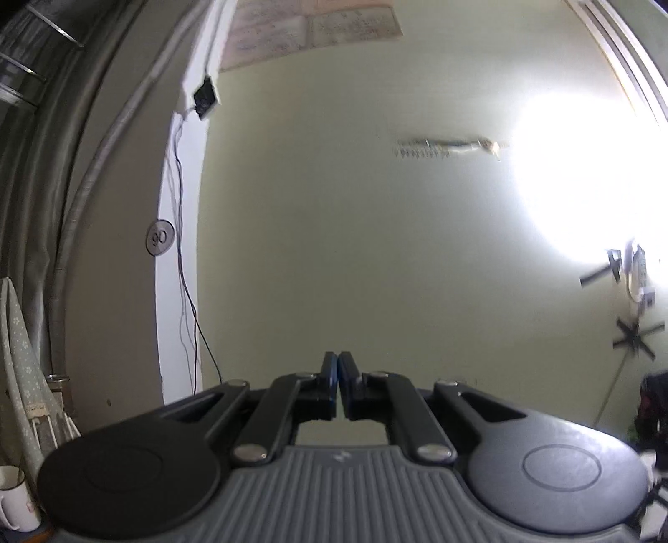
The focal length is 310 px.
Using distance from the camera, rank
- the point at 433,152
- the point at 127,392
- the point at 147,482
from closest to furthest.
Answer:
the point at 147,482 < the point at 127,392 < the point at 433,152

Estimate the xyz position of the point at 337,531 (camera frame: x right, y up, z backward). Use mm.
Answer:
(-1, -42, -41)

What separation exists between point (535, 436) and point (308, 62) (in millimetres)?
920

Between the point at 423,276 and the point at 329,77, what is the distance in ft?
1.850

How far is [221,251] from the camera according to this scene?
63.0cm

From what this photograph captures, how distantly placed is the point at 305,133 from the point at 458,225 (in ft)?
1.307

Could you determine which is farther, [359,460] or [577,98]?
[577,98]

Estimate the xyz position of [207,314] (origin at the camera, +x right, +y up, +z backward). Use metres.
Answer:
(-0.287, -0.059, -0.618)

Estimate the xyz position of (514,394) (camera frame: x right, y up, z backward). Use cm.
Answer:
(35.5, -22.1, -54.3)

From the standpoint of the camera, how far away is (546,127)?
611 millimetres

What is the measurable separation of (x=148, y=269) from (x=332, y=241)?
36.7cm

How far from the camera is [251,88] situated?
69.4cm

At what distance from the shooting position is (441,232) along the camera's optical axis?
0.592 meters

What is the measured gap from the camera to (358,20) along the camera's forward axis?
739mm

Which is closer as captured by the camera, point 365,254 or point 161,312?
point 161,312

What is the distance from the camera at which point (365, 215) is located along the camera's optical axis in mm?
610

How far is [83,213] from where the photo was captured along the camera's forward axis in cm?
55.0

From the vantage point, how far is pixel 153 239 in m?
0.508

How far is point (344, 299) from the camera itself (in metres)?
0.597

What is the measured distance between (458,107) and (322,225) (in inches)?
18.12

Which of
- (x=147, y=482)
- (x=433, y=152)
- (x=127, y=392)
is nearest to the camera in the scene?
(x=147, y=482)

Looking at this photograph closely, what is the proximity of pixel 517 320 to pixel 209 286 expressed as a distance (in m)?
0.648

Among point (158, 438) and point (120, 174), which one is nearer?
point (158, 438)
